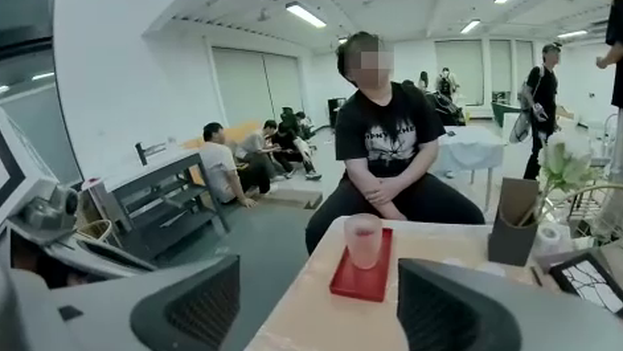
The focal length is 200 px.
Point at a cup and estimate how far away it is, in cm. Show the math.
Pixel: (364, 231)
Opposite edges: (345, 241), (380, 241)
Apparent size = 380 − 345 = 35 px
Physical size ≈ 6.7 cm
Depth = focal length × physical size / apparent size = 200 × 6.7 / 35 = 38.3 cm
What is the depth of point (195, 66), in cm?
263.1
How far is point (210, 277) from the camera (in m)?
0.060
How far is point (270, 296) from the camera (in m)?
1.000
